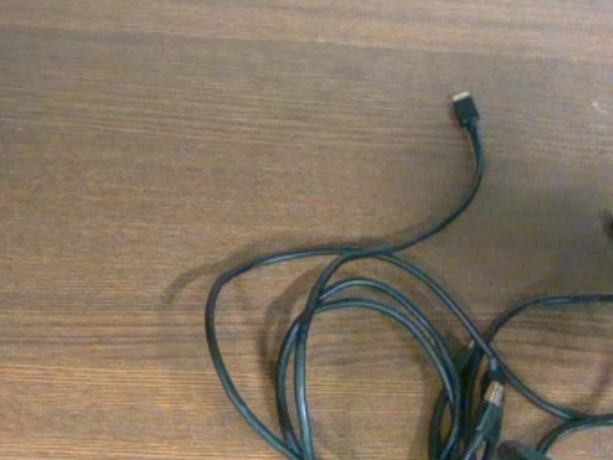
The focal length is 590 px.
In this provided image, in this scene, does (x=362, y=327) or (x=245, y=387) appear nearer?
(x=245, y=387)

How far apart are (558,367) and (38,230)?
36.2 cm

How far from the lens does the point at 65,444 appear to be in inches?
12.60

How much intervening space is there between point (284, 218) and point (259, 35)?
0.176 meters

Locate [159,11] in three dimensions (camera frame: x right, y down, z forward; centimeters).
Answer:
(-12.5, -18.5, 49.0)

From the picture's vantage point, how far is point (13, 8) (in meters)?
0.462

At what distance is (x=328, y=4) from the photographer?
532mm

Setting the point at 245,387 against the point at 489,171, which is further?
the point at 489,171

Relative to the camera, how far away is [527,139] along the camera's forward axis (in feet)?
1.648

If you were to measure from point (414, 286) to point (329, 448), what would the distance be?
5.04 inches

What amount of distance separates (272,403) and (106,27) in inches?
12.98

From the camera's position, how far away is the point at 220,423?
0.346 m

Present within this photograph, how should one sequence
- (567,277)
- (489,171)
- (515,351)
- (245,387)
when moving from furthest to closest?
(489,171) > (567,277) > (515,351) > (245,387)

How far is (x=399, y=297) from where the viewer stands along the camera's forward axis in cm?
39.4

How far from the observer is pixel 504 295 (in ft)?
1.411

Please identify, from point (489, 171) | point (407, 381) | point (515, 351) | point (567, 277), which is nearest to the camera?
point (407, 381)

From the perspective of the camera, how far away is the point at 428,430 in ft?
1.225

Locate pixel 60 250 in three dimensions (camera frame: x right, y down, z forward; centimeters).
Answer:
(-16.6, 1.4, 37.4)

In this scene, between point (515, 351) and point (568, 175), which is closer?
point (515, 351)

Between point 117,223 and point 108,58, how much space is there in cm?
15.0

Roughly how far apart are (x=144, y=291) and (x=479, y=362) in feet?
0.730

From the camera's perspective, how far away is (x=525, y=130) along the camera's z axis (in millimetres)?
506

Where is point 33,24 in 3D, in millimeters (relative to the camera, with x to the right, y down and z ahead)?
(-223, -169, 458)
